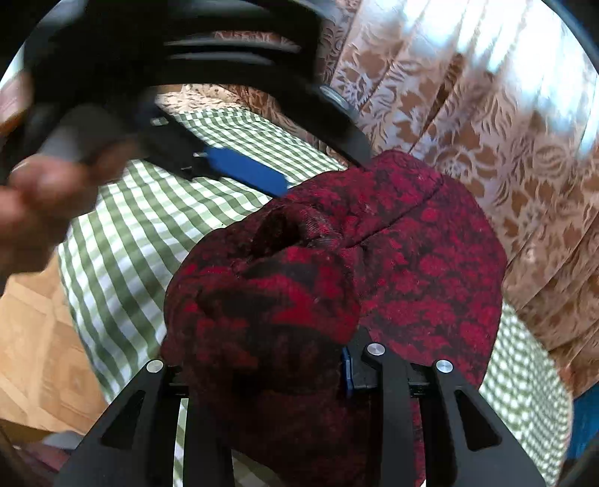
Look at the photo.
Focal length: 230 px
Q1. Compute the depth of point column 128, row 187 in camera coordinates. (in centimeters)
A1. 24.8 cm

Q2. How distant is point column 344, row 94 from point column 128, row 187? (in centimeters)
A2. 45.8 cm

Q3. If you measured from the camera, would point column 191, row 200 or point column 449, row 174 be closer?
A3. Point column 191, row 200

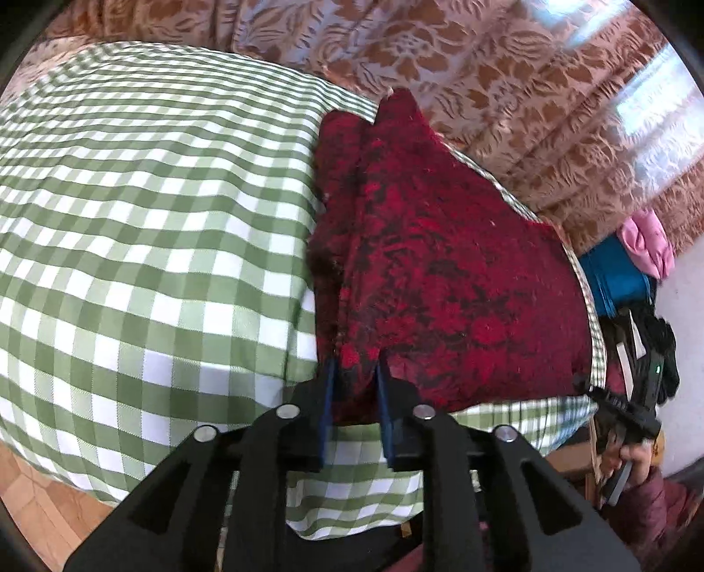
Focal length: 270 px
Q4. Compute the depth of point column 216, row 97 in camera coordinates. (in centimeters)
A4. 20.7 cm

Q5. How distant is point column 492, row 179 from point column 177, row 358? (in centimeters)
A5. 65.1 cm

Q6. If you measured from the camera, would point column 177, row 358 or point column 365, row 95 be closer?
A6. Point column 177, row 358

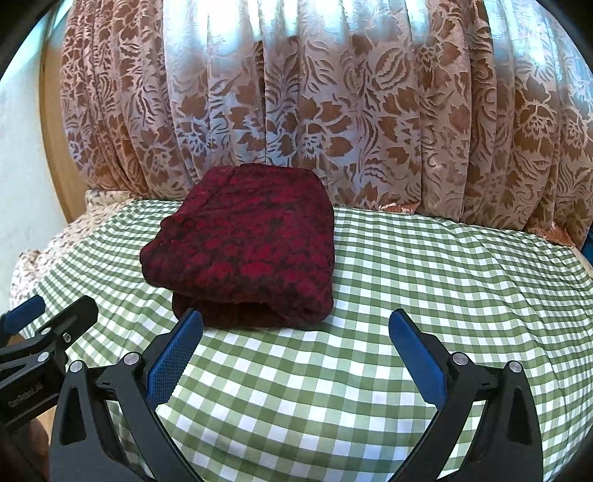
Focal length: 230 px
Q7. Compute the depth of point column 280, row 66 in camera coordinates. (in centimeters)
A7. 35.2 cm

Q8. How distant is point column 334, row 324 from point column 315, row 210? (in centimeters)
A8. 14.4 cm

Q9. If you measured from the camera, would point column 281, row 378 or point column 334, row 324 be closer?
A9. Point column 281, row 378

